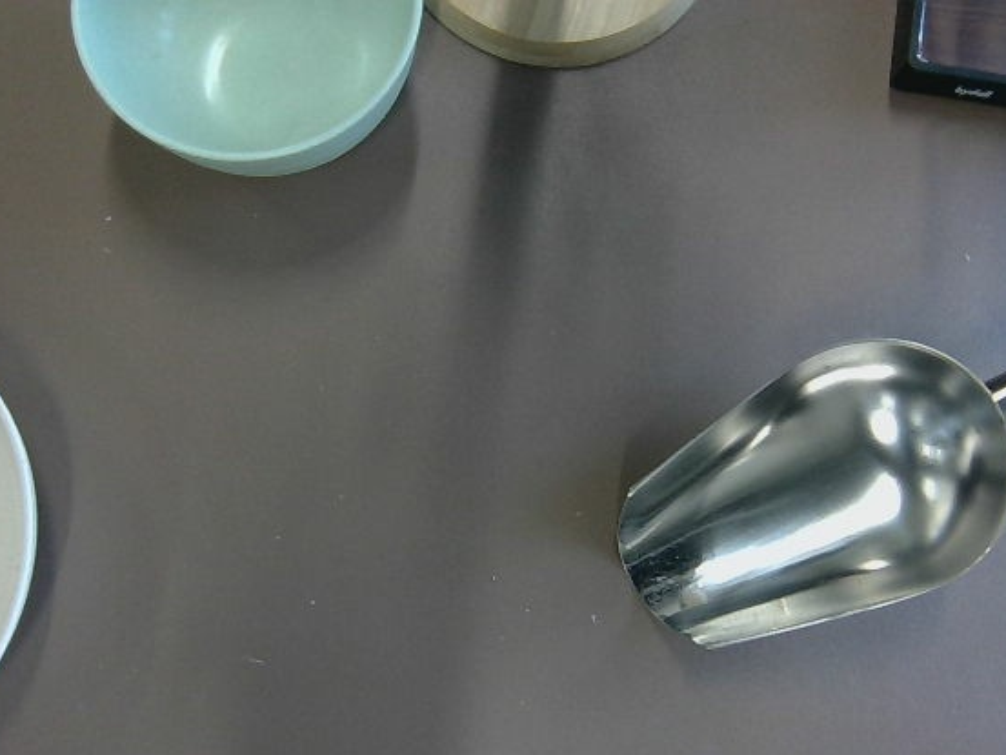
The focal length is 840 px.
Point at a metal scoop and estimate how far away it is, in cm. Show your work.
Position in the image: (854, 486)
Opposite edges: (828, 351), (894, 601)
Size in pixels = sqrt((894 - 828)^2 + (601 - 351)^2) = 259 px
True size ≈ 10.0 cm
Depth = focal length * true size / size in pixels = 840 * 10.0 / 259 = 32.4 cm
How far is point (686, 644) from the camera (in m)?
0.341
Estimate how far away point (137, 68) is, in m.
0.338
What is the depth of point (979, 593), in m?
0.343
